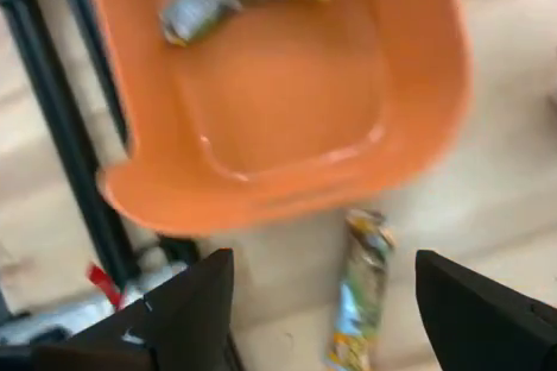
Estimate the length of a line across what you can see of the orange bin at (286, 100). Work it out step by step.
Physical size ≈ 18.7 cm
Edge pixels: (126, 108), (466, 108)
Size in pixels = 466 − 126 = 340 px
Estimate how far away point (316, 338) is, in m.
0.307
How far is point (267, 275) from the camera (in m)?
0.307
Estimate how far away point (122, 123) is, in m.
0.298
